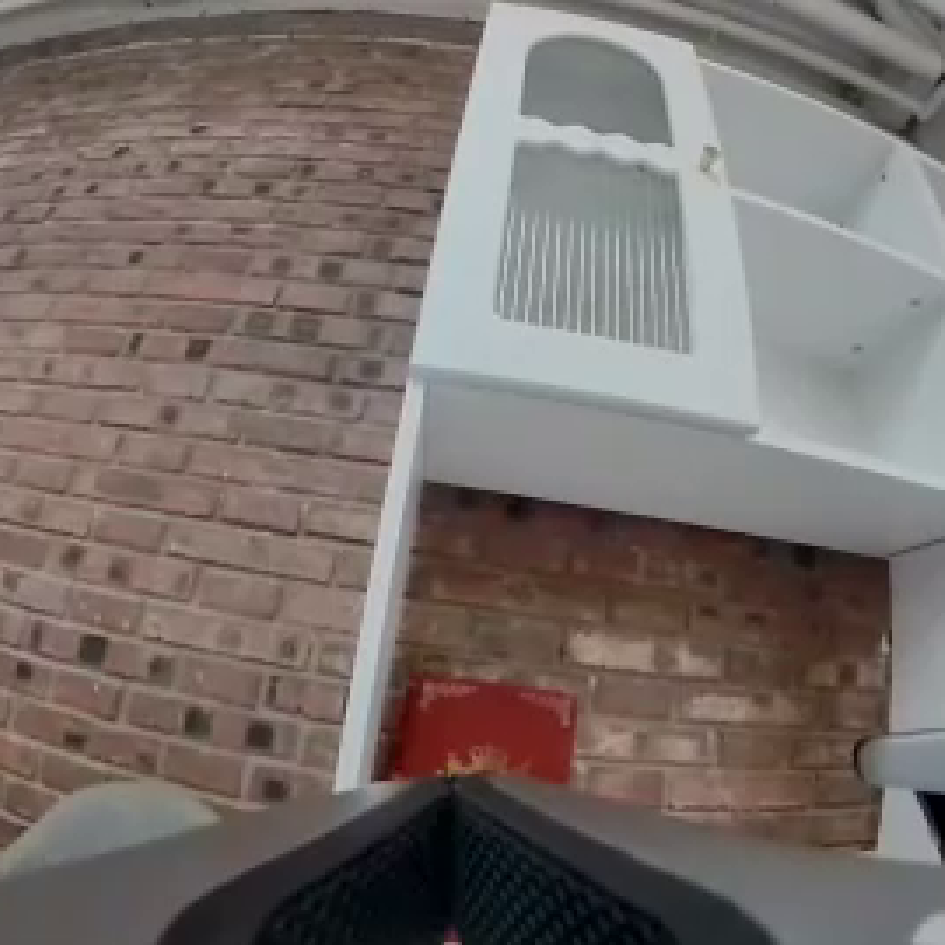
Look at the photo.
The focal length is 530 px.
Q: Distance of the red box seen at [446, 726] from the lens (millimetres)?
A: 517 millimetres
